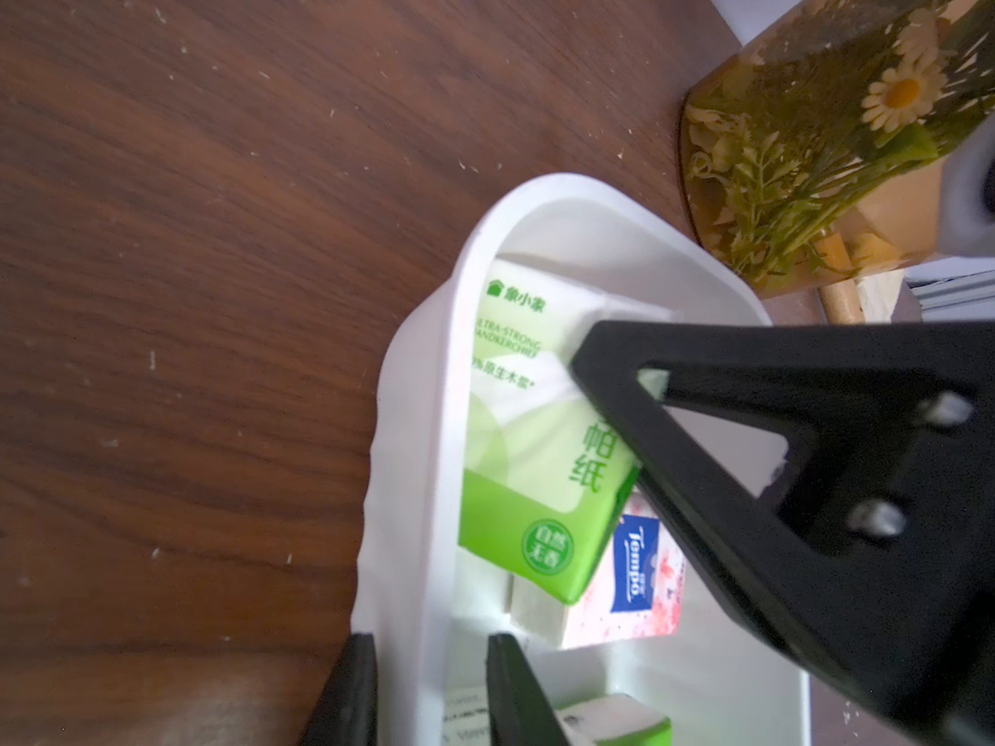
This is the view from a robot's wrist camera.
Are you pointing at the green-and-white pocket tissue packet at pixel [548, 462] closely enough that the miss is under 20 millimeters?
No.
In gripper-forward terms, how far away is the green-and-white pocket tissue packet at pixel [548, 462] from the tips (millimeters)?
20
distance gripper fingertips→the white oblong plastic storage box at pixel [564, 224] (millimeters)?
101
